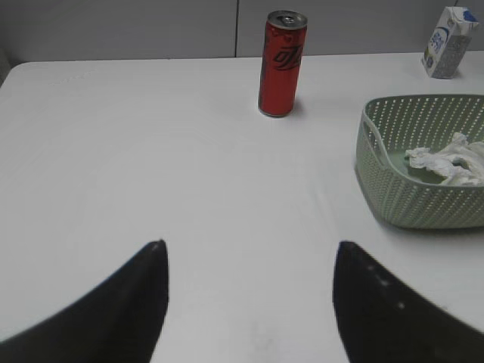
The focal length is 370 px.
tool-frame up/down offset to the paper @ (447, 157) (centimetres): down: 7.6
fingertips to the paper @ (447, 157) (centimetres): 43.5
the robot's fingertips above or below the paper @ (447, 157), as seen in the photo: below
